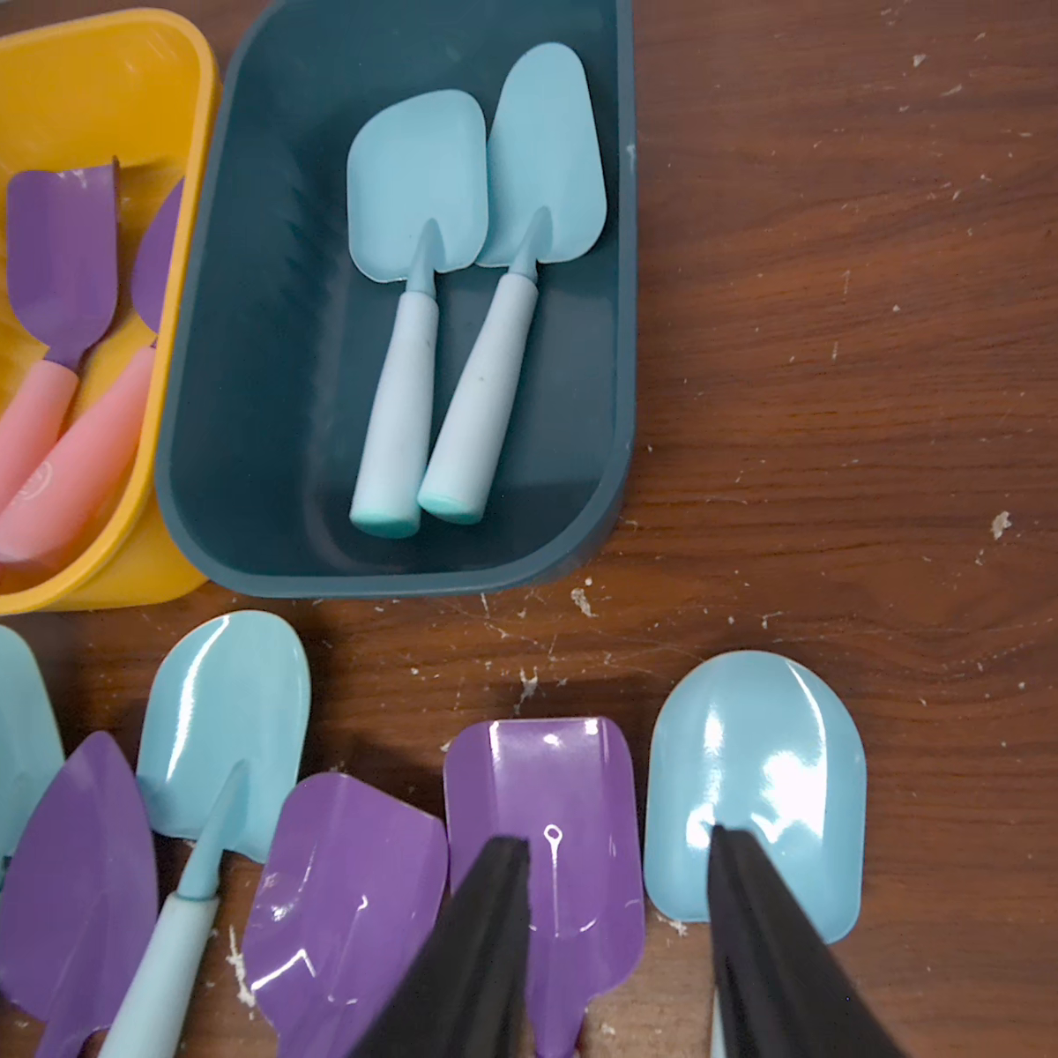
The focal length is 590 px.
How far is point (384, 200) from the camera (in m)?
0.282
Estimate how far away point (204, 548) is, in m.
0.196
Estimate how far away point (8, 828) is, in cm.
25.0
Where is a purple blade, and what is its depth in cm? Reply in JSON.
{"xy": [550, 805], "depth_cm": 20.9}
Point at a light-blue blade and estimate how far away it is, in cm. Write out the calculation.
Position in the image: (761, 769)
Opposite edges: (648, 785), (866, 802)
Apparent size = sqrt((866 - 648)^2 + (802 - 785)^2) = 219 px
Real size: about 7.2 cm
Depth = focal length * real size / apparent size = 590 * 7.2 / 219 = 19.4 cm
